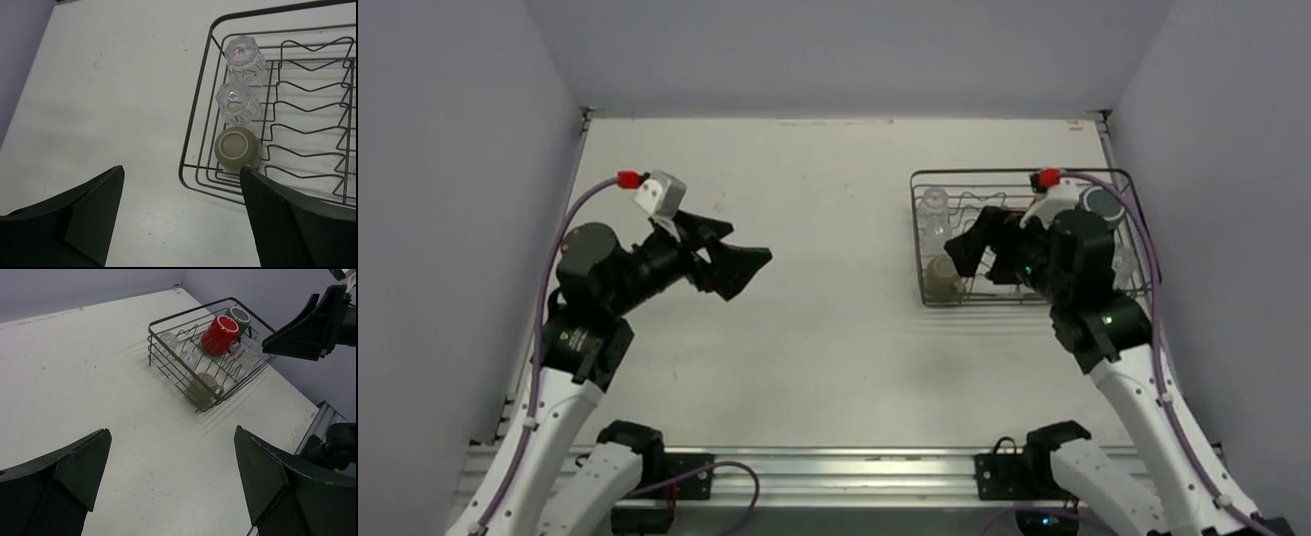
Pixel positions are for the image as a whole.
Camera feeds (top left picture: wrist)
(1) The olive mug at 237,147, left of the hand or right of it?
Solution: right
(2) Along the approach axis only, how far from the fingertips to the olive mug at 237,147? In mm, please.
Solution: 94
